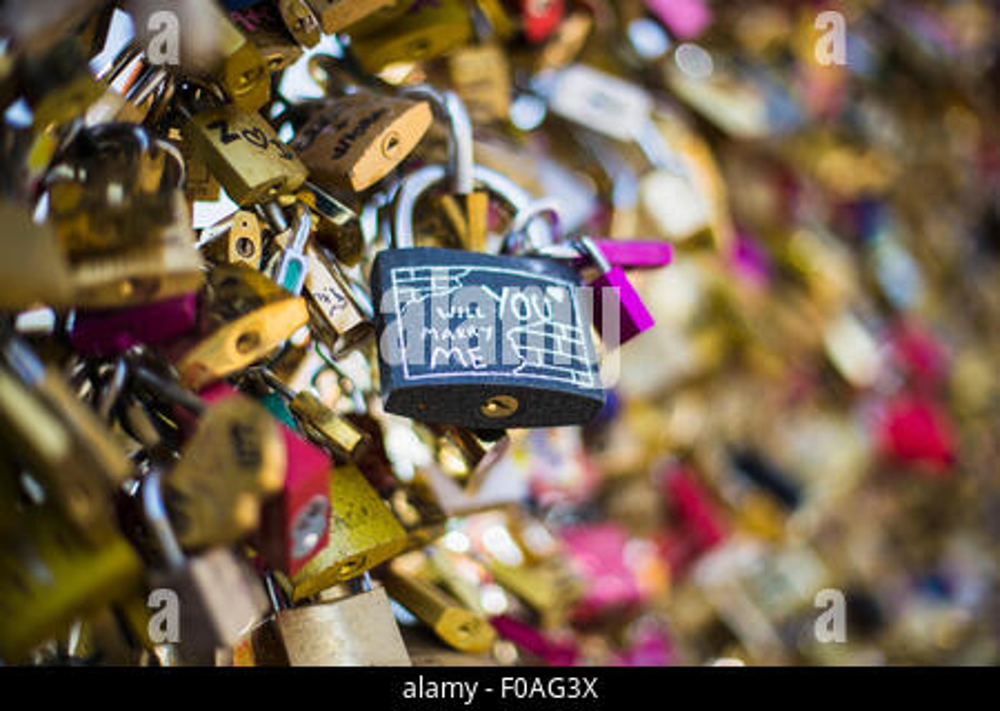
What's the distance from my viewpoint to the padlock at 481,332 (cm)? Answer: 31.8
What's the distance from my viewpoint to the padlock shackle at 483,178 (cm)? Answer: 37.8
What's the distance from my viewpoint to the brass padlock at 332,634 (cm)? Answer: 32.4
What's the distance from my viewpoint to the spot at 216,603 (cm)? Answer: 27.4
